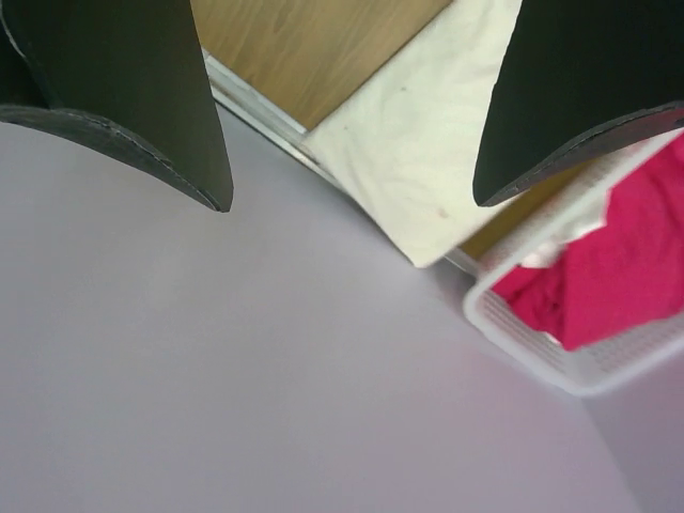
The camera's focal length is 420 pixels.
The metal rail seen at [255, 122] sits 0.503m from the camera.
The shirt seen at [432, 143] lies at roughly 0.484m from the camera.
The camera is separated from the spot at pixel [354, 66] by 0.463m.
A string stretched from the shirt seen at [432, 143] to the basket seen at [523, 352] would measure 0.273m.
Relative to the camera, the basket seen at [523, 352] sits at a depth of 0.510m.
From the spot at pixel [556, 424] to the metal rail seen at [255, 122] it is 0.479m.
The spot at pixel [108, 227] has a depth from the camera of 0.277m.
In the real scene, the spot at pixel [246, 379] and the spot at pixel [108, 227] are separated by 0.136m, point to point.
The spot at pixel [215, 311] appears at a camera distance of 0.281m.
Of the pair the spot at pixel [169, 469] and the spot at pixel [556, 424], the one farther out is the spot at pixel [556, 424].
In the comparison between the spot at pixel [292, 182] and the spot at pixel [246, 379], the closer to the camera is the spot at pixel [246, 379].
